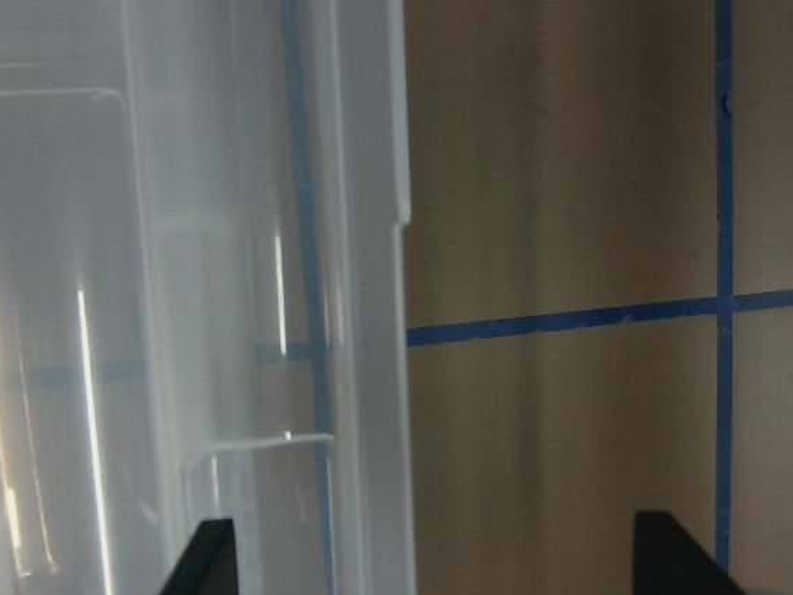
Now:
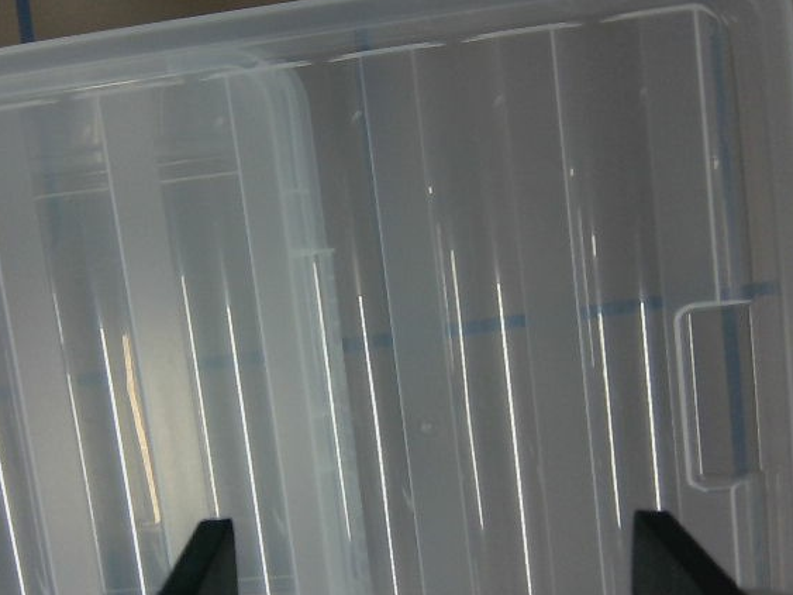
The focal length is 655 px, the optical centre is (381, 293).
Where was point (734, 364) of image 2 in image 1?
[727, 391]
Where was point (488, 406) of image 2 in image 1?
[427, 444]
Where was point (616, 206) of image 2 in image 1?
[607, 184]
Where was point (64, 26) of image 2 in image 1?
out of view
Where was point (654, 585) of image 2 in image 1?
on the gripper
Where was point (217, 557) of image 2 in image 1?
on the gripper
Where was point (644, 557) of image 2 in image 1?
on the gripper
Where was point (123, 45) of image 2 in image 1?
out of view
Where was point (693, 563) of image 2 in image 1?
on the gripper
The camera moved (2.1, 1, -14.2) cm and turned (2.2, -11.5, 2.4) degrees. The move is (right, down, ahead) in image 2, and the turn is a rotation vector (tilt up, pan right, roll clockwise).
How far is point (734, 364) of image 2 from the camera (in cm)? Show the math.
Same point in image 1: (727, 391)
Lens distortion: small
Corrected for the turn = (727, 391) rotated by (-2.2, 11.5, -2.4) degrees = (926, 413)
Disparity in x = 926 - 734 = 192 px
Pixels from centre = 926 - 381 = 545 px
Depth = (focal length × move right - pixels from centre × move ahead) / disparity = (655 × 2.1 - 545 × (-14.2)) / 192 = (1375.5 - (-7739)) / 192 = 9114.5 / 192 = 47.5 cm
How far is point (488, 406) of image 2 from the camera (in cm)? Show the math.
Same point in image 1: (427, 444)
Lens distortion: small
Corrected for the turn = (427, 444) rotated by (-2.2, 11.5, -2.4) degrees = (571, 472)
Disparity in x = 571 - 488 = 83 px
Pixels from centre = 571 - 381 = 190 px
Depth = (focal length × move right - pixels from centre × move ahead) / disparity = (655 × 2.1 - 190 × (-14.2)) / 83 = (1375.5 - (-2698)) / 83 = 4073.5 / 83 = 49.1 cm
